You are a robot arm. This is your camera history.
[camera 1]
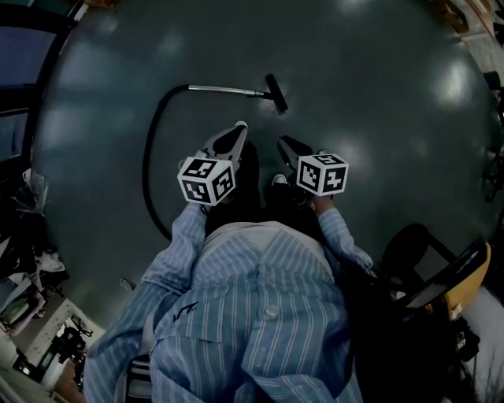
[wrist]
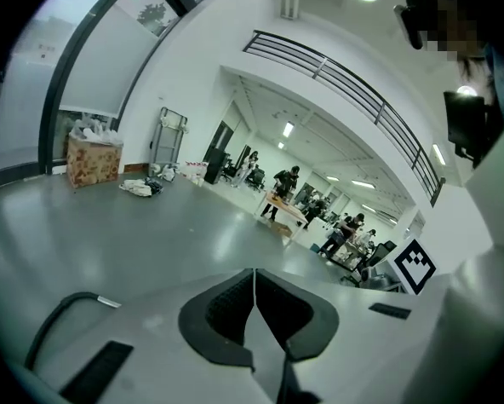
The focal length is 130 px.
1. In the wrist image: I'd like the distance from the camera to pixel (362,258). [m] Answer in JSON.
{"estimate_m": 2.08}
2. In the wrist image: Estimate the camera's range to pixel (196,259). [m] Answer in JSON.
{"estimate_m": 0.99}
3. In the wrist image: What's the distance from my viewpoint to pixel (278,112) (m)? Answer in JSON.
{"estimate_m": 2.95}
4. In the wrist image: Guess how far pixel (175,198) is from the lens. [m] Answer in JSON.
{"estimate_m": 1.62}
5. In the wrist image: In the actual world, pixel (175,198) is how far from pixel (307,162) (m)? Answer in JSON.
{"estimate_m": 5.14}
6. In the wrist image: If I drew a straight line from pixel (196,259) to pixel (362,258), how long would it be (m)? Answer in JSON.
{"estimate_m": 3.08}
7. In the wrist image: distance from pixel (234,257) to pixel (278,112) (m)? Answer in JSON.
{"estimate_m": 3.46}
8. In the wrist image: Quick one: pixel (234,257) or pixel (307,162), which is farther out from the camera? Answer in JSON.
{"estimate": "pixel (307,162)"}
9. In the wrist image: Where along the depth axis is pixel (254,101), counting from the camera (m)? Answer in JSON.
{"estimate_m": 3.24}
